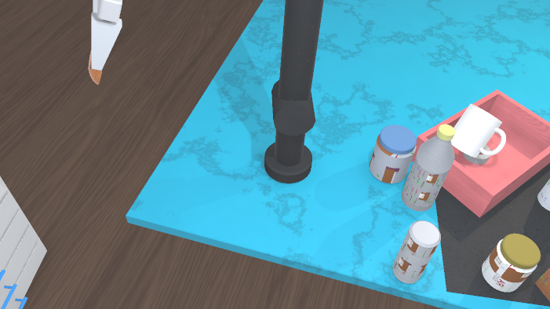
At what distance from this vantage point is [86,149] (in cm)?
208.3

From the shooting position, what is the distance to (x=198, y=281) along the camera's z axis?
1.666 m

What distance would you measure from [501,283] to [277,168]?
477mm

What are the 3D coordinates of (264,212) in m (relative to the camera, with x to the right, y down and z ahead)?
(-0.022, 0.119, 0.920)

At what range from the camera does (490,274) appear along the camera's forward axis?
2.651ft

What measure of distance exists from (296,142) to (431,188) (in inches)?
11.09

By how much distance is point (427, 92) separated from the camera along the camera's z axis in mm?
1203

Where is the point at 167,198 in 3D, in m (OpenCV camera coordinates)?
(-0.222, 0.090, 0.937)

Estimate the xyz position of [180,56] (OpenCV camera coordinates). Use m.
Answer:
(-0.543, -0.564, 2.590)

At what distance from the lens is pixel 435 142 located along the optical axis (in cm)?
82.0

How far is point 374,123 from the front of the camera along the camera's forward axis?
43.79 inches

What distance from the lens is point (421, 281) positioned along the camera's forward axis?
0.827 m

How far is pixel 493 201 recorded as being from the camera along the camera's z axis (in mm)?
907

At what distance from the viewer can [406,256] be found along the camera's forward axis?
77.0cm

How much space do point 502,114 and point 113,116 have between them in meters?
1.777
